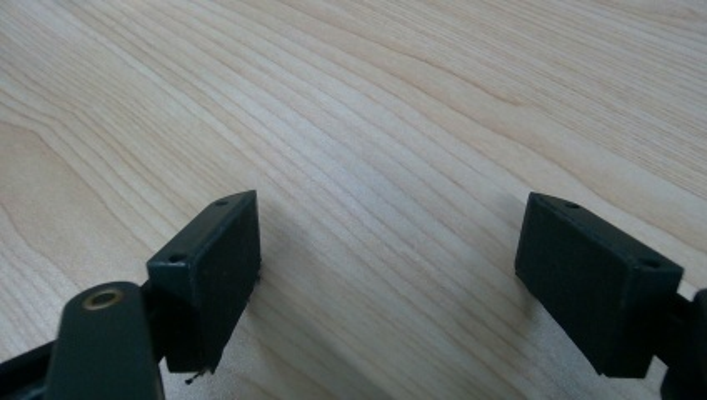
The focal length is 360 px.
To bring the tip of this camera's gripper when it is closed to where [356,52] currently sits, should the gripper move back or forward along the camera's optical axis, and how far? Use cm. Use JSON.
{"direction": "forward", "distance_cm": 3.6}

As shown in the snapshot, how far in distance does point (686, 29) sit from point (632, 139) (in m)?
0.073

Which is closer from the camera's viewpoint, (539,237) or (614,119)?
(539,237)

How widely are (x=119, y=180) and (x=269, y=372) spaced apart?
0.080 meters

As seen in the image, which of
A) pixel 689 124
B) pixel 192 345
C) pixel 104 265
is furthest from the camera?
pixel 689 124

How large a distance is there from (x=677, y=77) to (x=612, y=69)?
25 millimetres

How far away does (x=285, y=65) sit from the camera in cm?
14.5

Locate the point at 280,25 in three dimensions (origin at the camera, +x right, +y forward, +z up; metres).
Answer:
(-0.031, 0.157, 0.076)

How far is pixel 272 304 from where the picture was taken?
10.2 centimetres

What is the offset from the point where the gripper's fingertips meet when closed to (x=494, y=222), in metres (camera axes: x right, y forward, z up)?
(0.036, 0.002, 0.001)

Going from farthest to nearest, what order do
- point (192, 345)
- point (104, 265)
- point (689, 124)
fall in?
1. point (689, 124)
2. point (104, 265)
3. point (192, 345)

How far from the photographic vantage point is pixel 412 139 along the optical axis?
0.129 m

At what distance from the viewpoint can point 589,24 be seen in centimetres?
15.8

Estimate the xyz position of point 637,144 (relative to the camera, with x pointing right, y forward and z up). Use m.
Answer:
(0.103, 0.129, 0.020)

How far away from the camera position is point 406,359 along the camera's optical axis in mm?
96

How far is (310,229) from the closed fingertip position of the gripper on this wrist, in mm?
22

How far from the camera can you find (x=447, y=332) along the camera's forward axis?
9.9cm

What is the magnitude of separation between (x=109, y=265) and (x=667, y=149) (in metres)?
0.190

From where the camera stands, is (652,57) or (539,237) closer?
(539,237)

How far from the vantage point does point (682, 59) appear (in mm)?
149

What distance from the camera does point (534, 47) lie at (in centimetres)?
15.1

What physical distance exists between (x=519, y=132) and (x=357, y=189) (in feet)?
0.209

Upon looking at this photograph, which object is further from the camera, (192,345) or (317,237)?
(317,237)

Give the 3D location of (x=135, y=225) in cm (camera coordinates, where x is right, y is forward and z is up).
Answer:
(-6.8, 11.3, -0.8)

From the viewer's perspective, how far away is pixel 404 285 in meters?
0.105

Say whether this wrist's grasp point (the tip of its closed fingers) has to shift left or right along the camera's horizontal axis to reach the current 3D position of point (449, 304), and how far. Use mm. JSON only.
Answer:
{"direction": "right", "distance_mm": 19}
